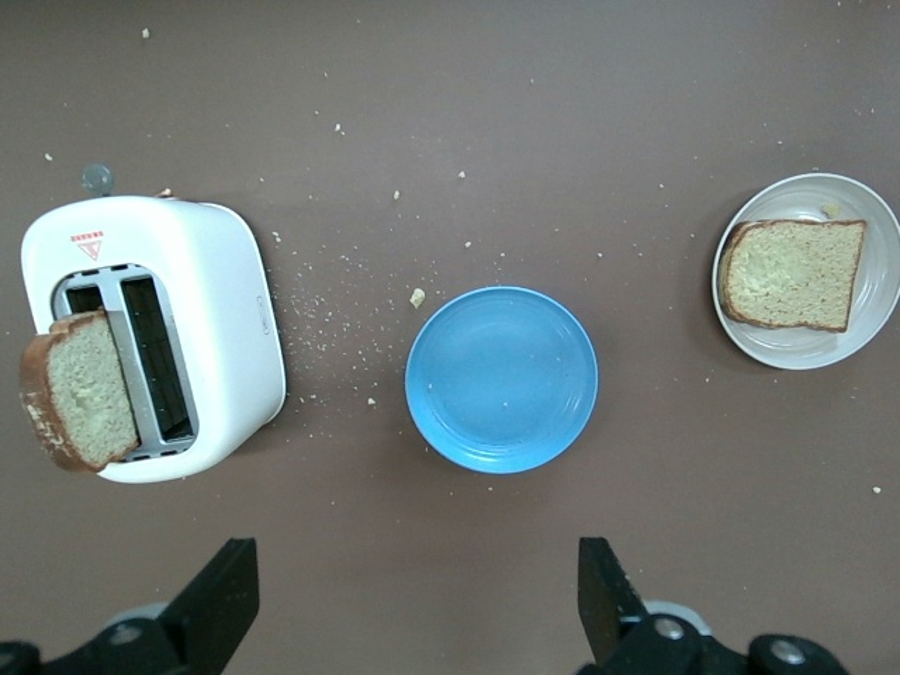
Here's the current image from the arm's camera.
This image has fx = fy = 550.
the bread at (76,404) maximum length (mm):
105
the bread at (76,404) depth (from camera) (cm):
37
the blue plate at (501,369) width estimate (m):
0.20
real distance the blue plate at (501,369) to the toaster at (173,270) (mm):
321
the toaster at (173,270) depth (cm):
40
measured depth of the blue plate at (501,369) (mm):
576
